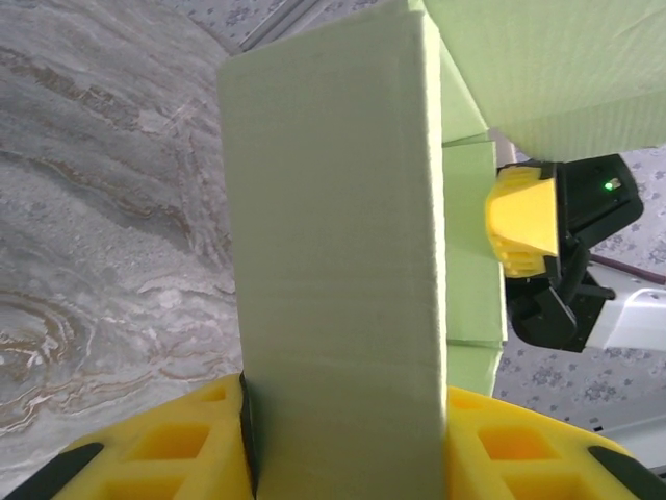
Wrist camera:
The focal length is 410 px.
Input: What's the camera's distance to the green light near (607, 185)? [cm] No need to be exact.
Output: 28
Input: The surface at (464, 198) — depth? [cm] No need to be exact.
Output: 19
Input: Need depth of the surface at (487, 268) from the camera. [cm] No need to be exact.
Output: 20
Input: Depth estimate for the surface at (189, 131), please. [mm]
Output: 471
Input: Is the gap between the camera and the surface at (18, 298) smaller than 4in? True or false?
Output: False
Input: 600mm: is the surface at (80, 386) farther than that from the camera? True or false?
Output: False
